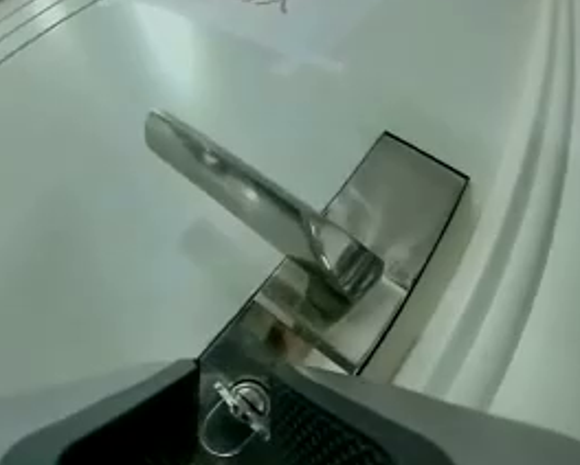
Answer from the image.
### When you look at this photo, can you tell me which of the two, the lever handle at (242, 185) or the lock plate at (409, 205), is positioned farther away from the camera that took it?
The lock plate

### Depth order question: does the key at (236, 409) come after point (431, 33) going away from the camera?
No

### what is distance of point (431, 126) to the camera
0.250 metres

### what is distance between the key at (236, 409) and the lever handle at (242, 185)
0.108 metres

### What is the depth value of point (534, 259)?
0.164 metres

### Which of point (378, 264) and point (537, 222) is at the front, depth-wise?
Point (378, 264)

